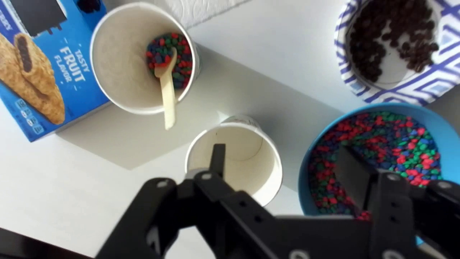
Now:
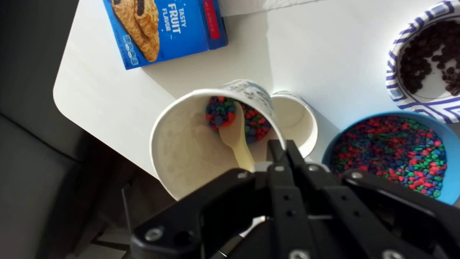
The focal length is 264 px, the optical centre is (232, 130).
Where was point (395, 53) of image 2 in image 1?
[341, 41]
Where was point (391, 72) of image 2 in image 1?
[344, 64]
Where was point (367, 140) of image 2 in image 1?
[342, 149]
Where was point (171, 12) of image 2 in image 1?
[66, 58]
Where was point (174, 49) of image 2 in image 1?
[83, 101]
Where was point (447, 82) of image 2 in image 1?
[406, 60]
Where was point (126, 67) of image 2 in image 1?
[30, 139]
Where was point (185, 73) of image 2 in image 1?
[111, 126]
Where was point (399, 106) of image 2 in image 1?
[365, 100]
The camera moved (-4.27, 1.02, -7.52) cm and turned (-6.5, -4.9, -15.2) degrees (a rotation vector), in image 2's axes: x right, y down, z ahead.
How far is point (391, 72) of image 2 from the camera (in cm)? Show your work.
In image 1: (344, 64)
Lens distortion: small
Corrected for the turn = (344, 64) rotated by (6.5, 4.9, 15.2) degrees = (394, 65)
Shift in y = 65 - 72 = -7 px, too small to triangulate
Depth ≈ 33.8 cm
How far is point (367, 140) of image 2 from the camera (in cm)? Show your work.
In image 1: (342, 149)
Lens distortion: small
Corrected for the turn = (342, 149) rotated by (6.5, 4.9, 15.2) degrees = (363, 152)
Shift in y = 152 - 140 = 12 px
Pixels from centre = 152 - 130 = 22 px
Depth = (focal length × move down - pixels from centre × move ahead) / shift = (264 × 1.02 - 22 × (-7.52)) / 12 = (269.28 - (-165.44)) / 12 = 434.72 / 12 = 36.2 cm
